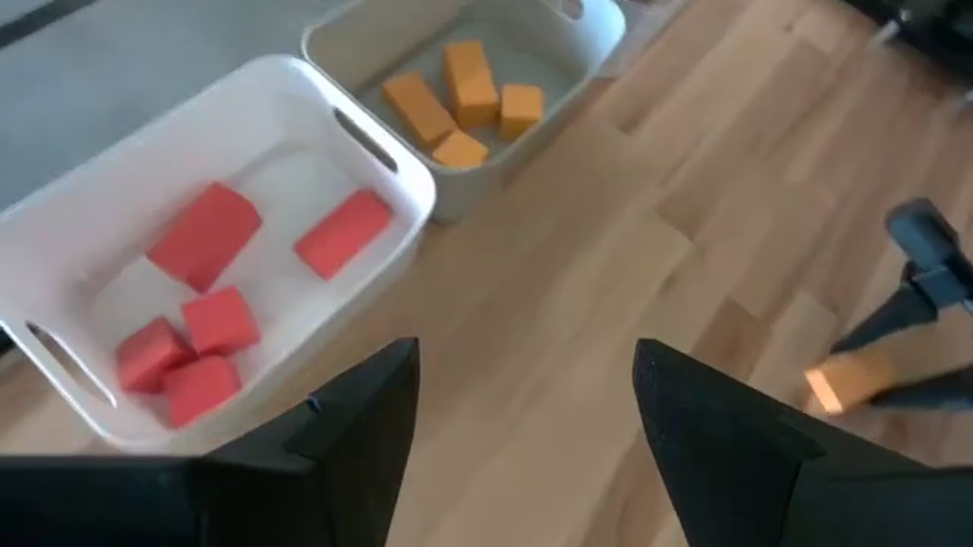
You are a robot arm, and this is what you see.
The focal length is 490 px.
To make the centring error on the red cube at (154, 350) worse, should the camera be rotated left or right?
Right
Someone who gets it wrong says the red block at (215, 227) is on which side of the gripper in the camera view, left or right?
Right
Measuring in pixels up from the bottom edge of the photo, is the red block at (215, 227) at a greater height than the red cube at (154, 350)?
Yes
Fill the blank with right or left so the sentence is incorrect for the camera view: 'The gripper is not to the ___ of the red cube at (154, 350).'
Right
